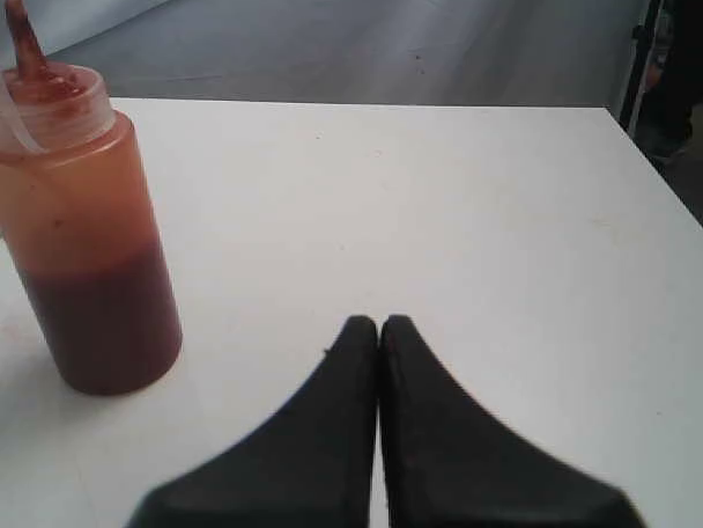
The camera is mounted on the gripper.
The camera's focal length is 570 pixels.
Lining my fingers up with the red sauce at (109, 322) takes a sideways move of 14.2 cm left.
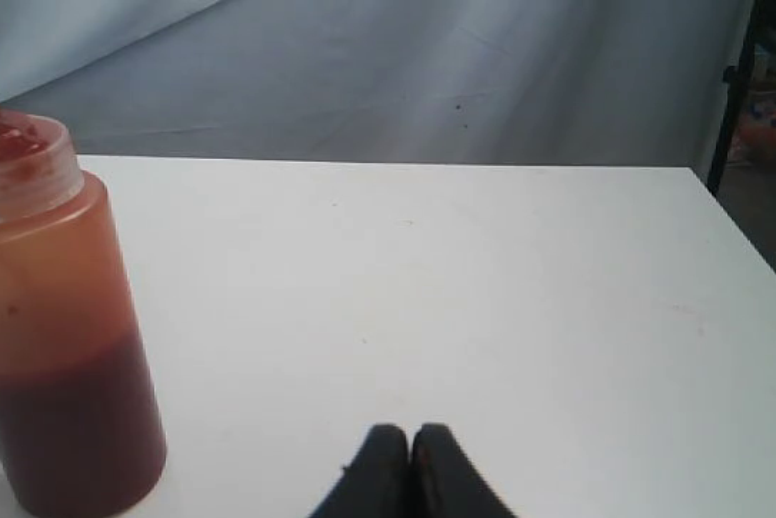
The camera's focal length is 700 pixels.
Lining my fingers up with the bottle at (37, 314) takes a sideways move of 13.7 cm left.
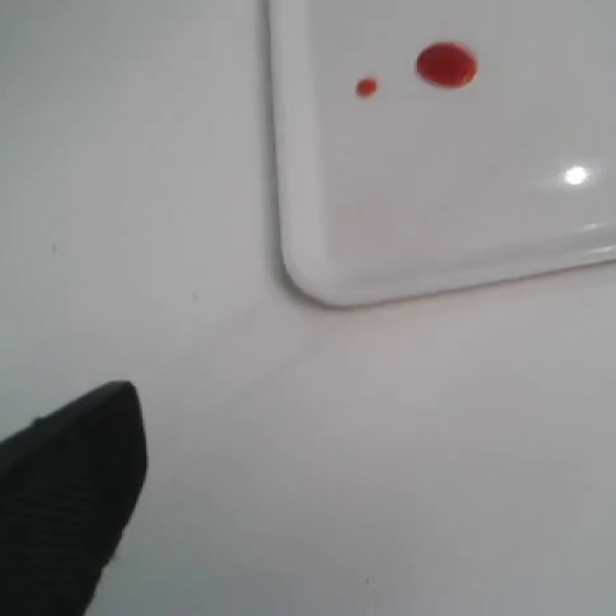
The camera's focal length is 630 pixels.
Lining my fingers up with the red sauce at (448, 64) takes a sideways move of 3.6 cm right.
